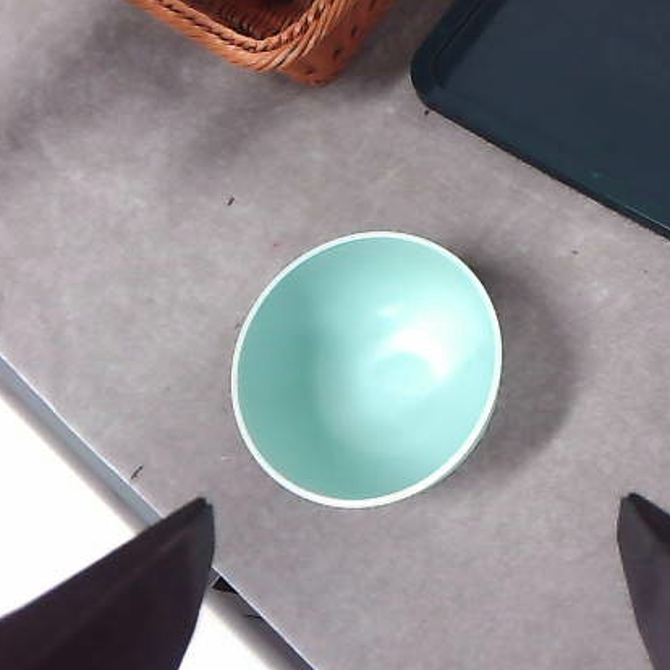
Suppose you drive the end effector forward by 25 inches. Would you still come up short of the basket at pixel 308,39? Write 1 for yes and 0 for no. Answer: 0
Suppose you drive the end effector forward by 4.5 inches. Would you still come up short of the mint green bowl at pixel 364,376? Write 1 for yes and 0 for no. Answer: 1
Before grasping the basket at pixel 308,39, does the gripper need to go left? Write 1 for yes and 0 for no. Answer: 1
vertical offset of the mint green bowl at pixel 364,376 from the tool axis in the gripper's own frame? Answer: 2.8 inches down
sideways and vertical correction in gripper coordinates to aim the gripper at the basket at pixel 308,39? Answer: 2.1 inches left and 3.2 inches up
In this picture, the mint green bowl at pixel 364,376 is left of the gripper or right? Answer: left
